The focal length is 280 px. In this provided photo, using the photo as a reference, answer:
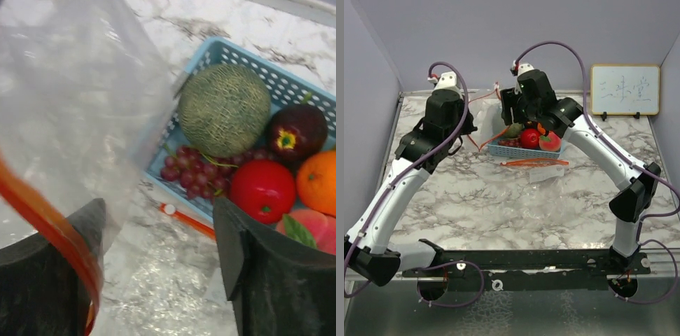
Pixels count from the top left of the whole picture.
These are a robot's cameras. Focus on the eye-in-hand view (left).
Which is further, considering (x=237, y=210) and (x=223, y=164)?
(x=223, y=164)

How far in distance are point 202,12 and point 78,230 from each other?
0.472m

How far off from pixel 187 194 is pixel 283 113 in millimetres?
168

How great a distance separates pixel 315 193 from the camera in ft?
0.965

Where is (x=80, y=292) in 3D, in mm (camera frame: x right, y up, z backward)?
(-34, -49, -107)

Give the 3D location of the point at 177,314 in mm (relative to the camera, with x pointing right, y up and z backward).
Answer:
(14, -216, -404)

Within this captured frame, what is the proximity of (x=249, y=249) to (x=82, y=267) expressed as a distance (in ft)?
0.211

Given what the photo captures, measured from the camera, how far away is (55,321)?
3.31 inches

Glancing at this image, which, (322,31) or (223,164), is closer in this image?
(223,164)

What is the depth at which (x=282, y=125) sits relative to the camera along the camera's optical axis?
0.316m

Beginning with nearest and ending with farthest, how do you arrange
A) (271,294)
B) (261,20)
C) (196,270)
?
(271,294) < (196,270) < (261,20)

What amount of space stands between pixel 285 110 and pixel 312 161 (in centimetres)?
6.9

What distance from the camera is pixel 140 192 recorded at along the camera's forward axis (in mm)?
439

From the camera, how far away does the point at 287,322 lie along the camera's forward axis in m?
0.066

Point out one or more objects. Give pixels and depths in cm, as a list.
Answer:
- grey-green melon [225,108]: 30.9 cm
- red apple [262,190]: 31.6 cm
- dark purple fruit [296,131]: 30.6 cm
- basket [226,49]: 37.1 cm

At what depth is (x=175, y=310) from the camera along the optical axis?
40.5cm

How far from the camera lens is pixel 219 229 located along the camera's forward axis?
0.435 feet

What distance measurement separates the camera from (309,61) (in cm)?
42.6
